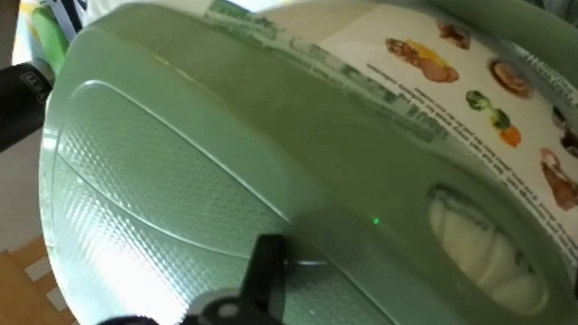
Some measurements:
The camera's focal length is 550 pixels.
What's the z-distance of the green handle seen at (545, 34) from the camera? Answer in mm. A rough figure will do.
205
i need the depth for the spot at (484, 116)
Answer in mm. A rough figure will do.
185
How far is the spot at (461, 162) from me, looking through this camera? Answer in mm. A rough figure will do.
153
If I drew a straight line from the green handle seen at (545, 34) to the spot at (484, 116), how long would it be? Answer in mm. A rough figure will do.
49
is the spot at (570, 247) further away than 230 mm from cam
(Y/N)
N
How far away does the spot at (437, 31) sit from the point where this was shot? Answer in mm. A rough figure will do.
215
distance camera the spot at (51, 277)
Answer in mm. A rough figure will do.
908
